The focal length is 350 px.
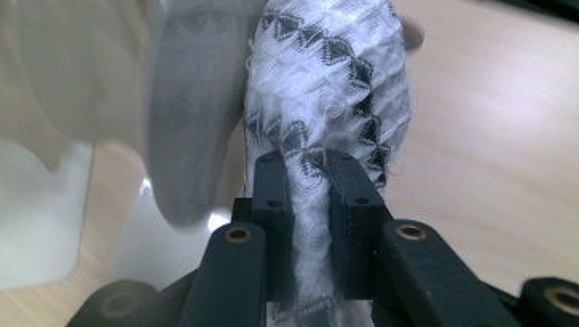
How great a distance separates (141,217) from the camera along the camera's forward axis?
0.731ft

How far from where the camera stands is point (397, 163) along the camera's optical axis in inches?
9.62

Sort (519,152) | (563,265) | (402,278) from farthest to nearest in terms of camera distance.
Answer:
(519,152) → (563,265) → (402,278)

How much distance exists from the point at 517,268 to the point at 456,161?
7.5 centimetres

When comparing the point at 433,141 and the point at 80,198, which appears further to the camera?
the point at 433,141

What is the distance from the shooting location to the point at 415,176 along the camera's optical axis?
0.785 feet

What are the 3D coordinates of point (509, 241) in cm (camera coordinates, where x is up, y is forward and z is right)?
(-4.7, 21.6, 13.3)

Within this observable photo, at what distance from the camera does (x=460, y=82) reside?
0.283m

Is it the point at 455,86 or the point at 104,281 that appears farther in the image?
the point at 455,86

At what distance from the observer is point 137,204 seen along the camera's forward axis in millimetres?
228

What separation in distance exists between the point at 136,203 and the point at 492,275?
225 mm

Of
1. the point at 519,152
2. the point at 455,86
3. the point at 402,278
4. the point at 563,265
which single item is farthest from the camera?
the point at 455,86

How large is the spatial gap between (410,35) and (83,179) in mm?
298

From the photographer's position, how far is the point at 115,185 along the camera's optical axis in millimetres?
235

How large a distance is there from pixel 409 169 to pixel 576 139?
0.406 feet

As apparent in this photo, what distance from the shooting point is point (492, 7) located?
331mm

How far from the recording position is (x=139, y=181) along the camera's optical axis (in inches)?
9.31

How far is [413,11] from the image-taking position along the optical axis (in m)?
0.329

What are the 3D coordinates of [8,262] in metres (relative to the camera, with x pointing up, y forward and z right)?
(-0.062, 0.207, -0.176)

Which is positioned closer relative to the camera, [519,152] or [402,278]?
[402,278]

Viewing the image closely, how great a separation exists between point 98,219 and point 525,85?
0.333m

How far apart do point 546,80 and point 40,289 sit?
1.277 ft

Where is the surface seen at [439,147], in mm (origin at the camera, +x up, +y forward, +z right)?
(11, 251, 106)
